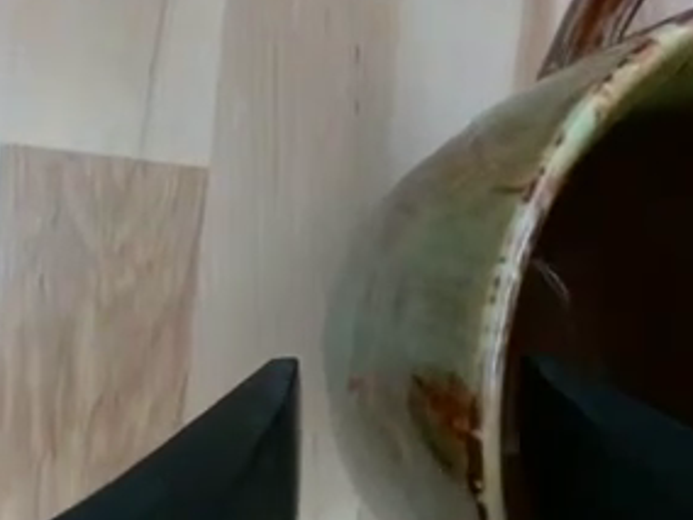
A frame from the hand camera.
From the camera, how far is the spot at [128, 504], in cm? Somewhere near 6.5 cm.
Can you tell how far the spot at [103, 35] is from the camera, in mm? 181 mm or so.
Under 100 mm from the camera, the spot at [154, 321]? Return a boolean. False
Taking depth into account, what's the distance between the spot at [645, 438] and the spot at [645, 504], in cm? roughly 0.9 cm
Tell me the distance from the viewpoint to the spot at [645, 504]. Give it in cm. That's 7.1 cm.
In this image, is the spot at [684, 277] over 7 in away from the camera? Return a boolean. False
